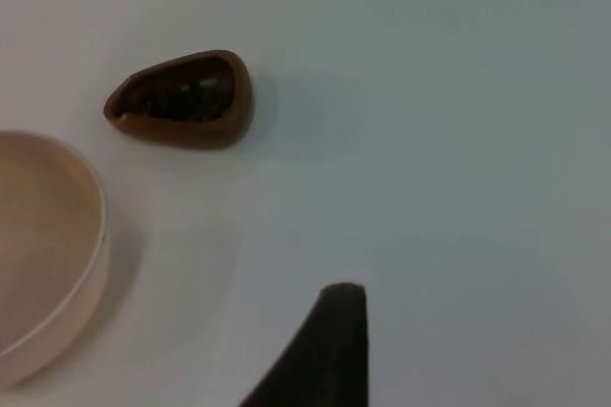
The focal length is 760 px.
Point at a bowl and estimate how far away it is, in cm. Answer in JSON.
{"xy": [54, 235], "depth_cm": 45.2}
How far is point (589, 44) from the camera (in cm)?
54.5
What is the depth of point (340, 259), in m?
0.44
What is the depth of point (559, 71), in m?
0.53
